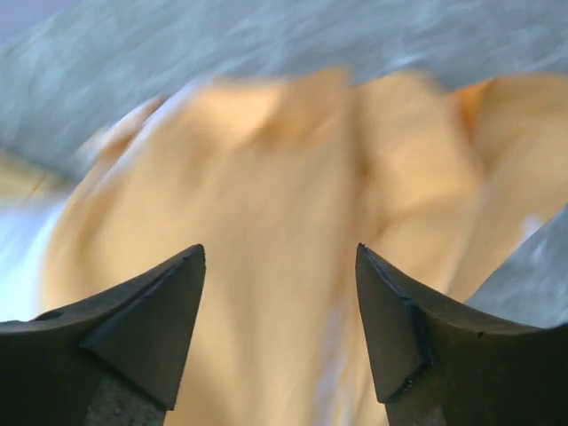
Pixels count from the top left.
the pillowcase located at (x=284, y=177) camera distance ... 25 centimeters.
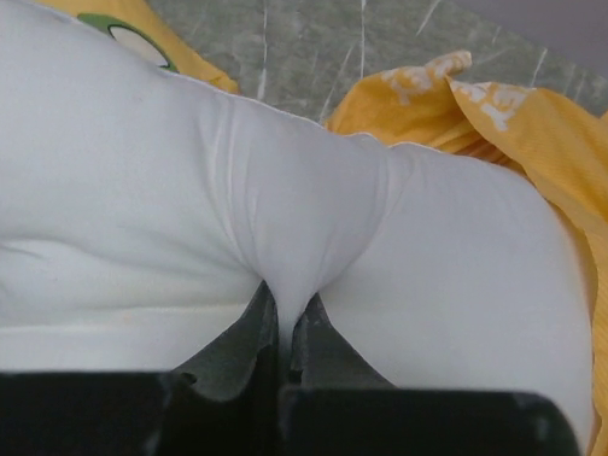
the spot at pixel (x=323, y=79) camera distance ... 44 centimeters.
